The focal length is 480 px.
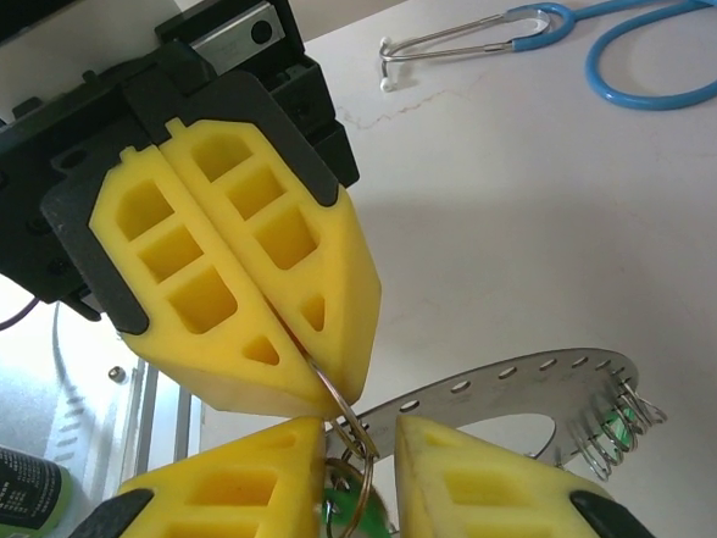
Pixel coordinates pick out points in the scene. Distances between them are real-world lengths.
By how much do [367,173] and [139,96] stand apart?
304 millimetres

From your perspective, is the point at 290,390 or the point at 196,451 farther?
the point at 196,451

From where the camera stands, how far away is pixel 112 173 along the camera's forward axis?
0.328 ft

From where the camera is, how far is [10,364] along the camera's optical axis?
409 millimetres

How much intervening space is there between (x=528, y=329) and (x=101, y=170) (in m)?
0.244

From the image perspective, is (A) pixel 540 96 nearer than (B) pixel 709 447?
No

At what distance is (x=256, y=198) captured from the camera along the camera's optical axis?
102 millimetres

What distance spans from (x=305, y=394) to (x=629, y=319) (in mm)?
243

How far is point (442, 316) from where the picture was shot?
0.304 m

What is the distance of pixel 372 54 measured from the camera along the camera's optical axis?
0.507m

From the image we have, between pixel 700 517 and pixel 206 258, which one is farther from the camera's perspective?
pixel 700 517

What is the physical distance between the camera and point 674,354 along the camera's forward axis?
0.249 meters

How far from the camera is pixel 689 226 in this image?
28.7 centimetres

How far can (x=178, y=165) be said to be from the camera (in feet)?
0.327

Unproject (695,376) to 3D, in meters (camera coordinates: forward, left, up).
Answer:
(0.240, -0.170, -0.054)

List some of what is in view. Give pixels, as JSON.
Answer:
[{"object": "green key", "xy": [362, 527]}, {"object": "keyring", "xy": [367, 480]}]

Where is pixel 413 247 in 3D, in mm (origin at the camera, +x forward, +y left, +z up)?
(344, -40, 16)

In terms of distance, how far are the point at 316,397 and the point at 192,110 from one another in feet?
0.225
